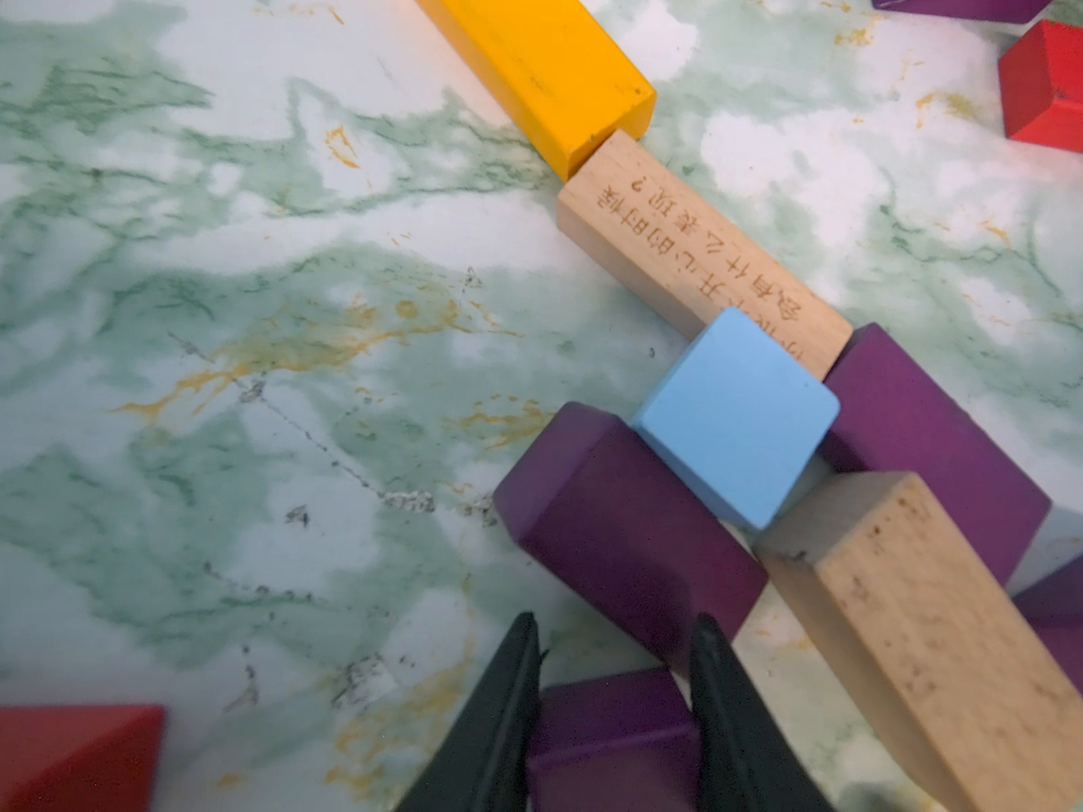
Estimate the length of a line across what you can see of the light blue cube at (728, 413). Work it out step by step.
Actual size ≈ 3.1 cm
Opposite edges: (674, 365), (799, 477)
Apparent size = √((799 - 674)² + (477 - 365)²) = 168 px
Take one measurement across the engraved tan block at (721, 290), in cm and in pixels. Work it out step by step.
Actual size ≈ 7.5 cm
Opposite edges: (579, 169), (824, 378)
Apparent size = √((824 - 579)² + (378 - 169)²) = 322 px
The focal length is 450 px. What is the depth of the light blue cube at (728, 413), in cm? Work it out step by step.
Distance = focal length · actual size / apparent size = 450 · 3.1 / 168 = 8.3 cm
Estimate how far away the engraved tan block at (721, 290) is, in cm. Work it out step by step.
Distance = focal length · actual size / apparent size = 450 · 7.5 / 322 = 10.5 cm
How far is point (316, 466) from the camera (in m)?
0.104
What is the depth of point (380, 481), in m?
0.105
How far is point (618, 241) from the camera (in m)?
0.108
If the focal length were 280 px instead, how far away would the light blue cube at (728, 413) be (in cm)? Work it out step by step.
Distance = focal length · actual size / apparent size = 280 · 3.1 / 168 = 5.2 cm
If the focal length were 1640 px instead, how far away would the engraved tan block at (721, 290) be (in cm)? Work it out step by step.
Distance = focal length · actual size / apparent size = 1640 · 7.5 / 322 = 38.2 cm
